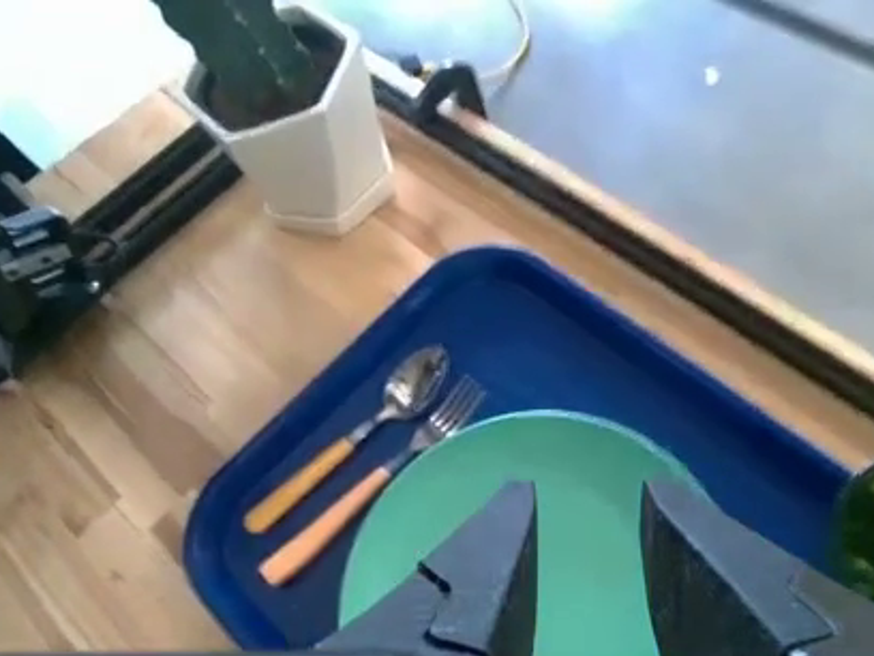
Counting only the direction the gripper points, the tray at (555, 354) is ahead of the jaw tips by 423 millimetres.
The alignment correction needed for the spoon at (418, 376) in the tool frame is 97 millimetres to the left and 126 millimetres down.
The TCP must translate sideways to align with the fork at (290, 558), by 180 millimetres to the left.
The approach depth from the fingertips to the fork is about 321 millimetres.
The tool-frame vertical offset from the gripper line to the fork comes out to 230 millimetres down.
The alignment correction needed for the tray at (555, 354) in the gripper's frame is 10 millimetres to the right and 112 millimetres down.
